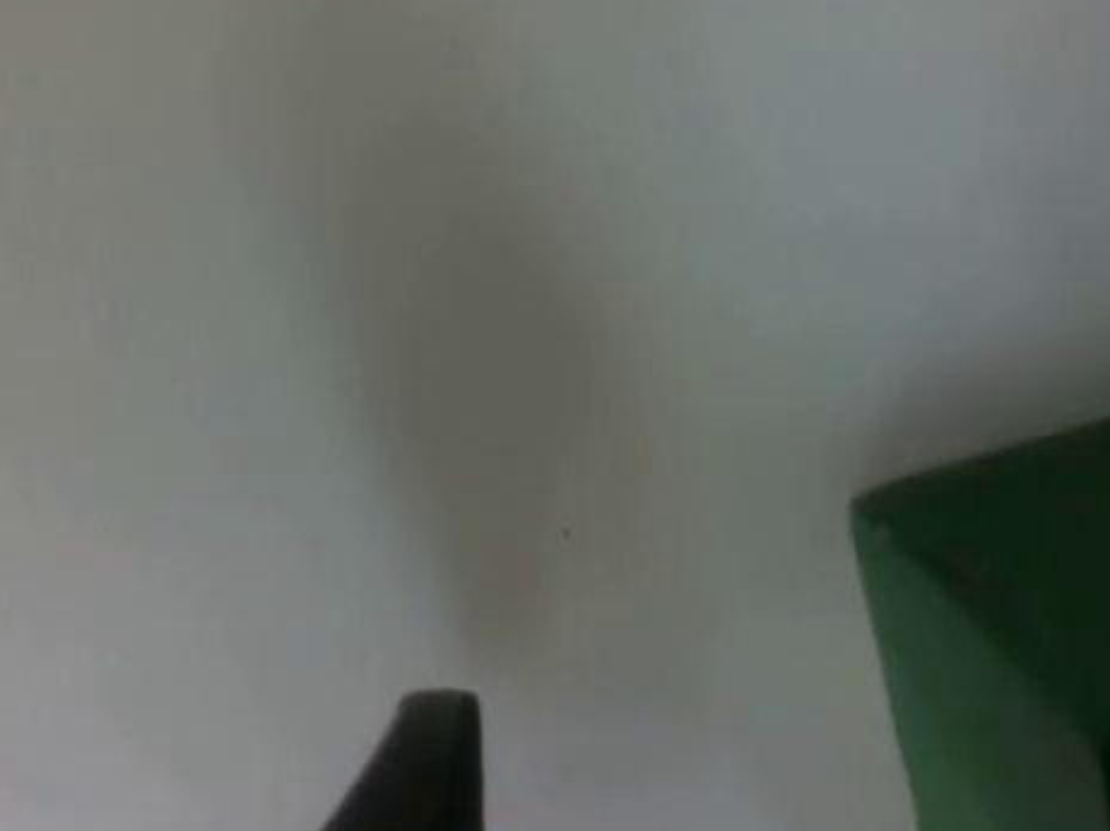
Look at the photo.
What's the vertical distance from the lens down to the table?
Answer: roughly 0.135m
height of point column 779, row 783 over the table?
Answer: roughly 0.000m
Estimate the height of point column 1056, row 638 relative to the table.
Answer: roughly 0.035m
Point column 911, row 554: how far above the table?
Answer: roughly 0.015m
